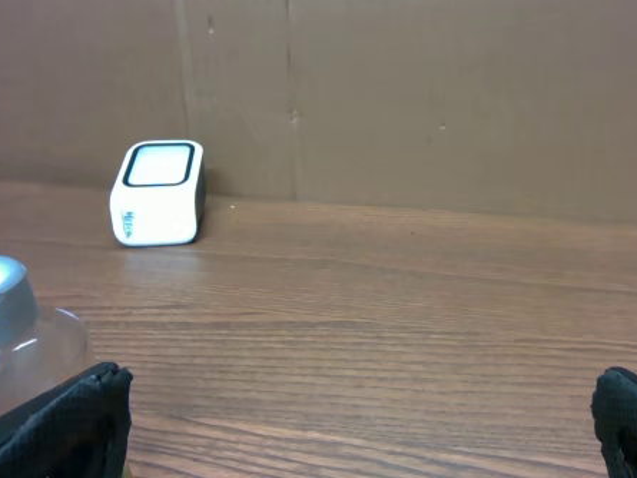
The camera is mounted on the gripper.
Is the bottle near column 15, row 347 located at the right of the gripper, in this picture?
no
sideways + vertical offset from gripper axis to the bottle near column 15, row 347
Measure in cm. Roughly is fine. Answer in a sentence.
The alignment correction needed for the bottle near column 15, row 347 in the gripper's own frame is 14 cm to the left and 5 cm down.
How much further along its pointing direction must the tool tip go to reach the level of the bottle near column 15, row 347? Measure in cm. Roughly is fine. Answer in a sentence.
Moving straight along its axis, the tool tip reaches the level of the bottle near column 15, row 347 after 7 cm.
